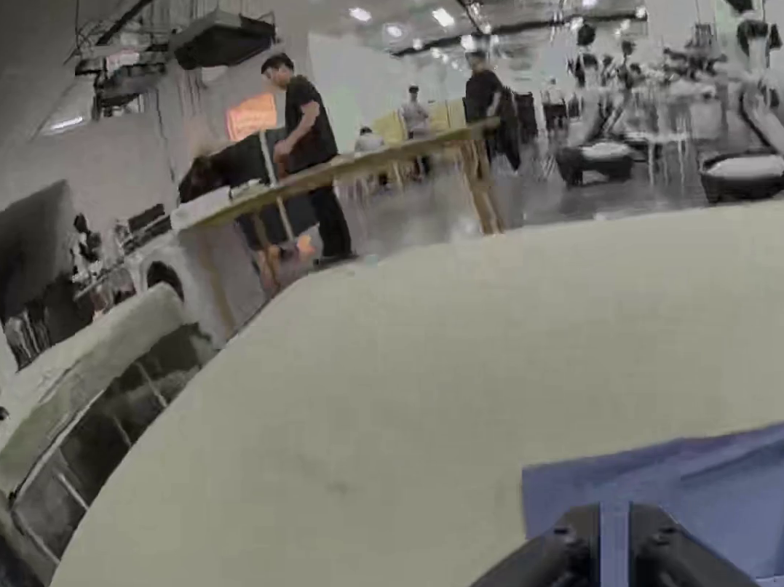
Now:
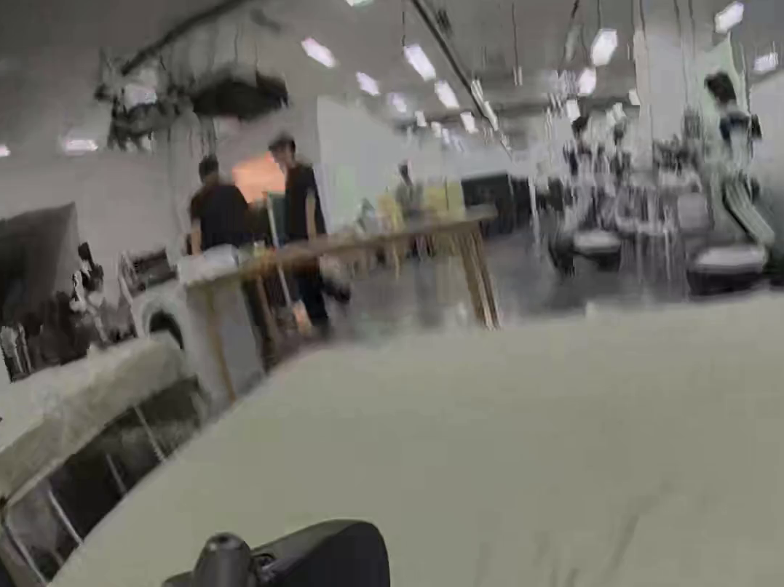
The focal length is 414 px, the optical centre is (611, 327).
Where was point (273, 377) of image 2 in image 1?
[271, 306]
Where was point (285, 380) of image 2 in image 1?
[284, 307]
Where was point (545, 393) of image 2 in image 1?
[568, 299]
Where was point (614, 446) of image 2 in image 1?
[655, 355]
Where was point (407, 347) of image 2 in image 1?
[411, 260]
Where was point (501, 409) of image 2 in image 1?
[519, 318]
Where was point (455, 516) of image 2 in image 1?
[472, 445]
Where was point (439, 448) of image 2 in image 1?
[450, 365]
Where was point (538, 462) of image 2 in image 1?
[567, 375]
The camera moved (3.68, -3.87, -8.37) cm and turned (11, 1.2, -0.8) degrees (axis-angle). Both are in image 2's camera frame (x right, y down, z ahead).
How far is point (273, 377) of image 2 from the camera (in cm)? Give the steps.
Match in image 1: (271, 306)
Lens distortion: too large to triangulate
Depth by eye ≈ 89.6 cm
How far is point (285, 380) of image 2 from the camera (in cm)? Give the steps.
Match in image 1: (284, 307)
Lens distortion: too large to triangulate
Depth by eye ≈ 86.6 cm
